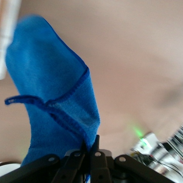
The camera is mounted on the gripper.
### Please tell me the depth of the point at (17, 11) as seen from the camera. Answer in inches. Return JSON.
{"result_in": 12.0}

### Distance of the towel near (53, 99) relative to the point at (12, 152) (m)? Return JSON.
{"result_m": 0.522}

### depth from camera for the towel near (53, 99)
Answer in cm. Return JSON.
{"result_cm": 16.1}

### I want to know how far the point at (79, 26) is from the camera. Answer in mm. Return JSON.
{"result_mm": 384}

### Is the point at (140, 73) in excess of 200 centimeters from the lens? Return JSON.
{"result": false}

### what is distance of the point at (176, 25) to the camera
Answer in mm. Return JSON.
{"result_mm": 550}

